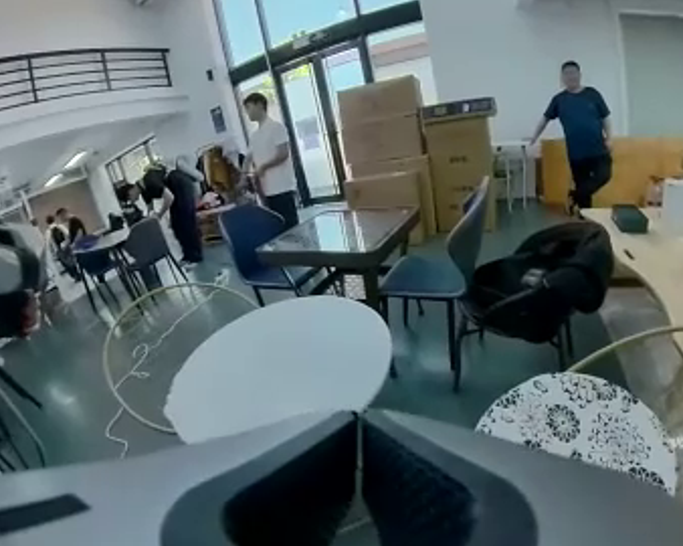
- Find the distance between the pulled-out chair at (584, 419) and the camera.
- 47.6 centimeters
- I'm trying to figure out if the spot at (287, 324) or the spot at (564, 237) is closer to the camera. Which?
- the spot at (287, 324)
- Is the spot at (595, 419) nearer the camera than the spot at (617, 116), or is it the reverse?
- the spot at (595, 419)
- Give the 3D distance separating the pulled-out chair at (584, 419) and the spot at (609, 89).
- 462.5 centimeters
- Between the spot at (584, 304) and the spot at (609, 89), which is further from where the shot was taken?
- the spot at (609, 89)
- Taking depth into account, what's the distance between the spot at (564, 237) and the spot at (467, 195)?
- 211.0 centimeters
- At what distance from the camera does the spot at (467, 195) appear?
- 292.8 centimeters
